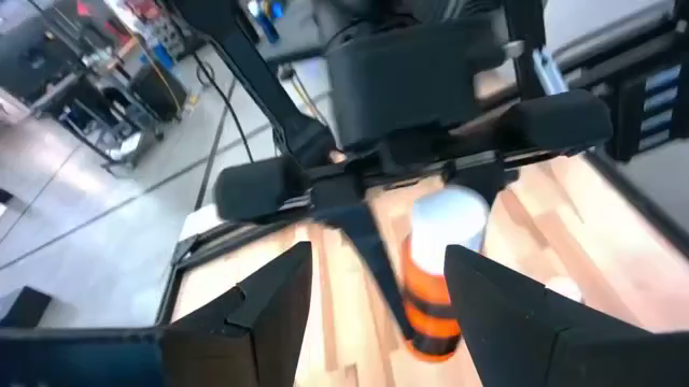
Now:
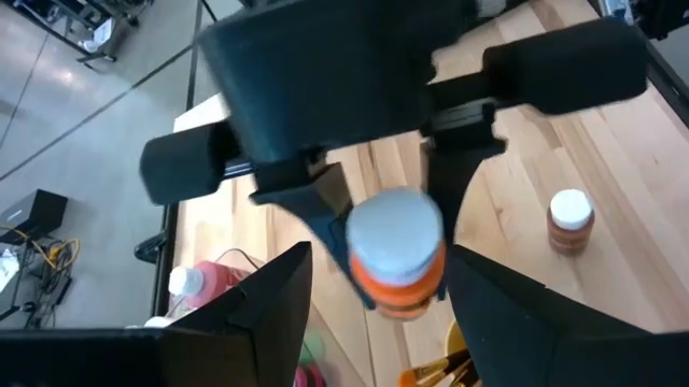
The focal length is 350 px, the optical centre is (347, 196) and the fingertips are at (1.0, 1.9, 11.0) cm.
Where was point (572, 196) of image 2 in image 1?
[560, 284]
